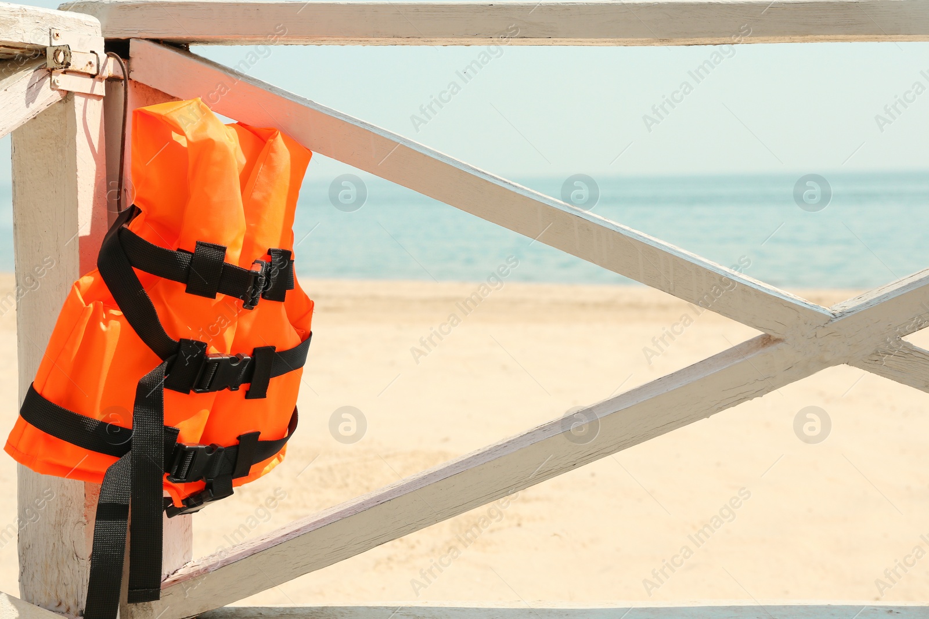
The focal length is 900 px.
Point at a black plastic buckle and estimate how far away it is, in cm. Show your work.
Position in the image: (195, 502)
Endpoints: (165, 512), (230, 492)
Size in pixels = √((230 − 165)² + (512 − 492)²) = 68 px
Actual size ≈ 10.8 cm
Distance = focal length × actual size ÷ size in pixels = 900 × 10.8 ÷ 68 = 142.9 cm
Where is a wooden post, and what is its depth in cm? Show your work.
Position in the image: (72, 250)
Endpoints: (65, 97), (65, 614)
Size in pixels = 614 − 97 = 517 px
Actual size ≈ 83.8 cm
Distance = focal length × actual size ÷ size in pixels = 900 × 83.8 ÷ 517 = 145.9 cm
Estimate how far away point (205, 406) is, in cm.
136.2
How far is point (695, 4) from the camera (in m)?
1.327
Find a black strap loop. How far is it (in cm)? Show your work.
Position in the image: (123, 435)
Endpoints: (20, 413), (273, 455)
Size in pixels = √((273 − 20)² + (455 − 413)²) = 256 px
Actual size ≈ 36.8 cm
Distance = focal length × actual size ÷ size in pixels = 900 × 36.8 ÷ 256 = 129.4 cm
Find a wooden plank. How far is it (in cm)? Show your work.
Position in the image: (475, 189)
Endpoints: (134, 55), (820, 323)
Size in pixels = √((820 − 134)² + (323 − 55)²) = 736 px
Actual size ≈ 111.6 cm
Distance = focal length × actual size ÷ size in pixels = 900 × 111.6 ÷ 736 = 136.5 cm
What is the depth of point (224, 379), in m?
1.340
